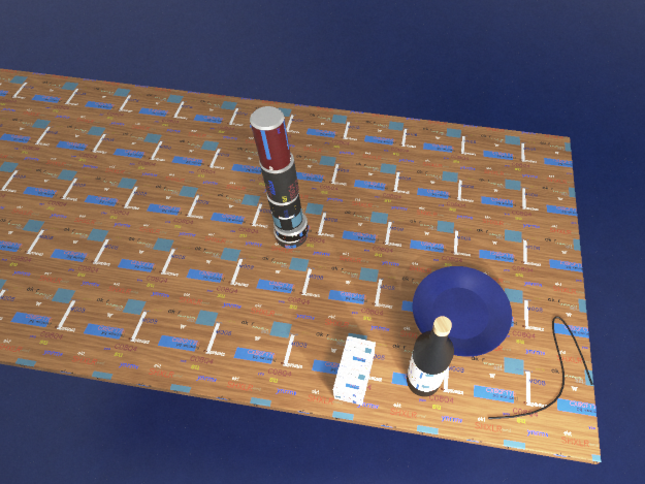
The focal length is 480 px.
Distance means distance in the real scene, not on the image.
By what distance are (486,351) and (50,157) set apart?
1343 millimetres

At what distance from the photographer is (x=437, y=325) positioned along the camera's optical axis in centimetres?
80.0

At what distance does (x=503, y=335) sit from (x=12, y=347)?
1.121 metres

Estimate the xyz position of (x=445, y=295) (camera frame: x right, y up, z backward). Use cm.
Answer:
(30.2, -13.2, -115.6)

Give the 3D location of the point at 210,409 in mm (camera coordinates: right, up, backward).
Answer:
(-434, -653, -1922)

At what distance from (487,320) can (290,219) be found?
1.740 feet

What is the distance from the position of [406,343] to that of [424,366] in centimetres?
21.5

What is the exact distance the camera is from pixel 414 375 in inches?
37.75

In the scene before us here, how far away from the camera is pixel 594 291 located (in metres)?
2.071

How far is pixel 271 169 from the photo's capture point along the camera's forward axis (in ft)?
3.360

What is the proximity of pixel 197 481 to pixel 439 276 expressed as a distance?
1235mm

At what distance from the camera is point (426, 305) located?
3.736 ft

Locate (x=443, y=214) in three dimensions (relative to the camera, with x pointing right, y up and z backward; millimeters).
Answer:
(332, 76, -1297)

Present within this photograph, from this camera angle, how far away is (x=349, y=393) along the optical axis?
983mm

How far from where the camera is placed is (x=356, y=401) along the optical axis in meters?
1.020

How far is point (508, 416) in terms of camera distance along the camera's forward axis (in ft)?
3.242

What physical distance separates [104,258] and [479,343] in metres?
0.957

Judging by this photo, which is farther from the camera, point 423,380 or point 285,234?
point 285,234

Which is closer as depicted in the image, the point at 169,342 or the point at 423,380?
the point at 423,380

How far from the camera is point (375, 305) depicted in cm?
115.9
